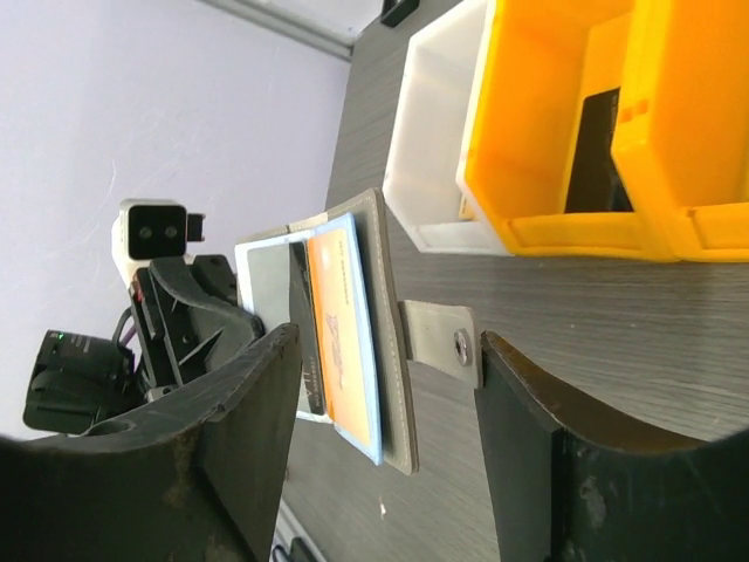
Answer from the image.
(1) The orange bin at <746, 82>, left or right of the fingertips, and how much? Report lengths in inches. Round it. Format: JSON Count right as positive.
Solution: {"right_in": 7}
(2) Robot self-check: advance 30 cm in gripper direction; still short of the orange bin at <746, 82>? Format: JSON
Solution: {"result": false}
